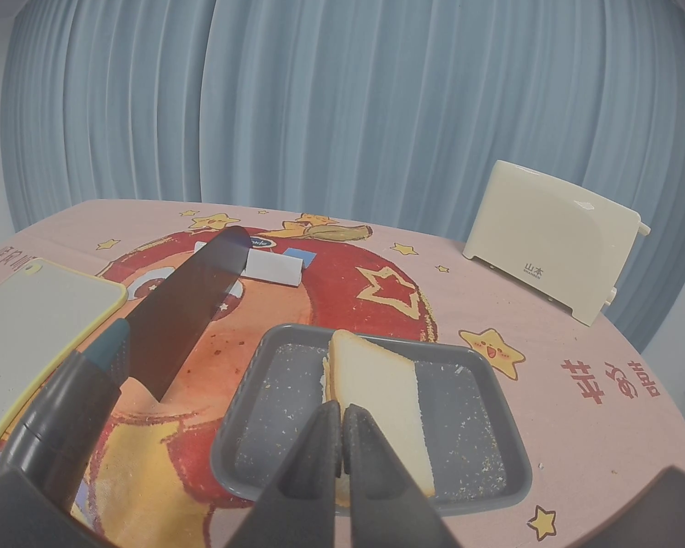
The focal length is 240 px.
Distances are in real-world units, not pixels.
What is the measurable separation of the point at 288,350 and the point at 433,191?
89.1 centimetres

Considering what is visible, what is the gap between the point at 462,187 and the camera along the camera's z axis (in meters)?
0.819

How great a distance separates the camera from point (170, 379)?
0.115 metres

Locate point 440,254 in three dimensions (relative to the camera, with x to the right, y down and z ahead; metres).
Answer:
(0.154, -0.032, 0.358)

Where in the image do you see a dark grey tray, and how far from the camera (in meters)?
(465, 433), 0.109 meters

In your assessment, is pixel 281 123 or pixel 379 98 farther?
pixel 281 123

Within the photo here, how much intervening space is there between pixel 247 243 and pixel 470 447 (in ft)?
0.752

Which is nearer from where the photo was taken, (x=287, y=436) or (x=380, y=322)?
(x=287, y=436)

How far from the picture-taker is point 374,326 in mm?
190

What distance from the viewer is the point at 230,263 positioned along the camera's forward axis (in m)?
0.187

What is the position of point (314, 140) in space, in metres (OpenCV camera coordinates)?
(-0.102, -0.489, 0.810)

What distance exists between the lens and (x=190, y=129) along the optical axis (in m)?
0.796

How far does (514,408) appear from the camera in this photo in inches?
5.01

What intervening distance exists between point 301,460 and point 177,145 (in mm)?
1208

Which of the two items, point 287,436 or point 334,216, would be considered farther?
point 334,216

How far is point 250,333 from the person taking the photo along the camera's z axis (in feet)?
0.539

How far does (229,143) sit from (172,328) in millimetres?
986

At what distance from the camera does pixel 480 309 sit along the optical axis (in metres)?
0.233
